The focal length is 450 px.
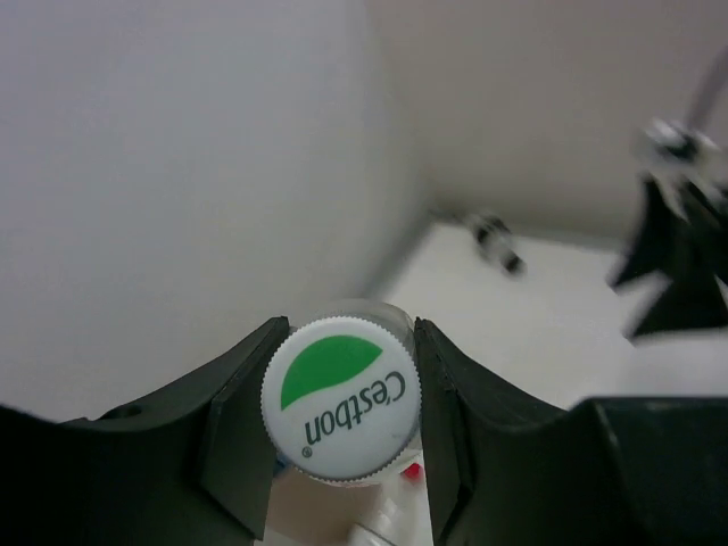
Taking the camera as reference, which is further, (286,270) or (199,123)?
(286,270)

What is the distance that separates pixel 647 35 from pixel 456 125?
0.331 metres

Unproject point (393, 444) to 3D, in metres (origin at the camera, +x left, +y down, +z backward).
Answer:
(-0.005, 0.036, -0.093)

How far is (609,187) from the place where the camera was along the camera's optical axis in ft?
2.560

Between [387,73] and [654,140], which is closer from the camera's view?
[654,140]

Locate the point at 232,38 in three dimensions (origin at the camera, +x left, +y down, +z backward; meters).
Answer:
(0.185, -0.321, -0.604)

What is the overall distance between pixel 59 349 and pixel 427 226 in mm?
678

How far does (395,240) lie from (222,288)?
1.435ft

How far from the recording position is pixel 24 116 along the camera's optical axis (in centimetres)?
44.6

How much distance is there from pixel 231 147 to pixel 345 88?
26.2cm

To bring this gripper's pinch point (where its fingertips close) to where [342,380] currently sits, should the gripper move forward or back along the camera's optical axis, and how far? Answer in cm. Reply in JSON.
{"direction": "back", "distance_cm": 5.4}

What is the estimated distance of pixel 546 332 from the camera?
0.691m

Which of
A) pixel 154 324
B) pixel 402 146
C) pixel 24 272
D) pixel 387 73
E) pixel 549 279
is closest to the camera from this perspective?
pixel 24 272

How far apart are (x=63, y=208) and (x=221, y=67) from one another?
0.273m

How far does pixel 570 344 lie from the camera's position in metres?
0.664

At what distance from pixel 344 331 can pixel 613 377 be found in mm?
631

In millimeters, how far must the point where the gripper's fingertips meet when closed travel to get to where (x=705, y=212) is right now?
324

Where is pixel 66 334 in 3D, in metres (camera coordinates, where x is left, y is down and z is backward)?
(0.350, 0.071, -0.511)

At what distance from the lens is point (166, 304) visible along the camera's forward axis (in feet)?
1.974

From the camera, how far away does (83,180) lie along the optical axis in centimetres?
49.7

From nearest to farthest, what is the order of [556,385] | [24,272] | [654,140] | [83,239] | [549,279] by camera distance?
[654,140]
[24,272]
[83,239]
[556,385]
[549,279]

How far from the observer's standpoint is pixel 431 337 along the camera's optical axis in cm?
12.1

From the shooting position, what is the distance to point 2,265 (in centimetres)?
45.4

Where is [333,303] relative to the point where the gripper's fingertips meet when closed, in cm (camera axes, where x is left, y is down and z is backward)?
(6.0, 3.9, -71.9)

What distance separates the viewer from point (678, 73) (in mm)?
598

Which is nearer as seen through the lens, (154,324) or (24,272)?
(24,272)

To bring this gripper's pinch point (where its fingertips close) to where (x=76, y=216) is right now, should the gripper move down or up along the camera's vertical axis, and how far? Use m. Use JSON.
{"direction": "up", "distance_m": 0.083}
